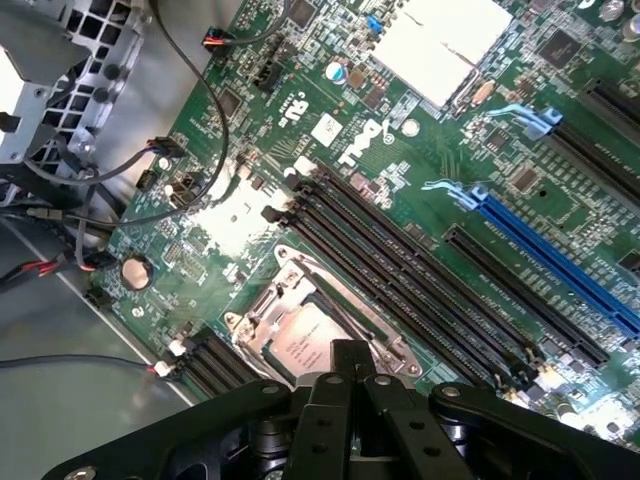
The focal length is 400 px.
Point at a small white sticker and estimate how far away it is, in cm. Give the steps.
Pixel: (327, 129)
Opposite edges: (318, 140), (334, 119)
Span in the image = sqrt((334 - 318)**2 + (140 - 119)**2) = 26 px
Real span ~ 1.3 cm
Depth = focal length * real span / span in the image = 400 * 1.3 / 26 = 20.0 cm
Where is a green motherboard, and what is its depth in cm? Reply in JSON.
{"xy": [307, 94], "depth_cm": 19.9}
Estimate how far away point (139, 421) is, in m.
0.23
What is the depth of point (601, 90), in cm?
15.4
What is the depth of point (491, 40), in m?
0.16
